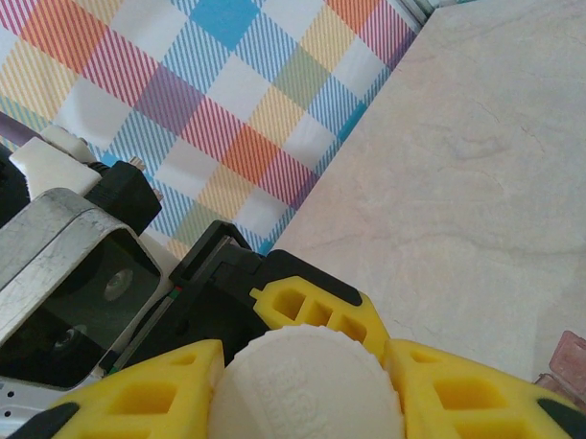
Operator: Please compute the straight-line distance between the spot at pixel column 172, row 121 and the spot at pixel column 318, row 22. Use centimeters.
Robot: 32.3 centimeters
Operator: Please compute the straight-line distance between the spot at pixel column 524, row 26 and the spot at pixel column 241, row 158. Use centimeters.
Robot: 48.7 centimeters
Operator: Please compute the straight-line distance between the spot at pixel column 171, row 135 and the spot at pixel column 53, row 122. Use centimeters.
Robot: 18.0 centimeters
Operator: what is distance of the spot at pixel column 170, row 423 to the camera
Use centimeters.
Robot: 6.1 centimeters
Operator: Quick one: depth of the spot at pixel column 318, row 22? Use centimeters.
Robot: 68.8 centimeters
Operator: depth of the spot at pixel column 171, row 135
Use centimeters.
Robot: 66.2 centimeters
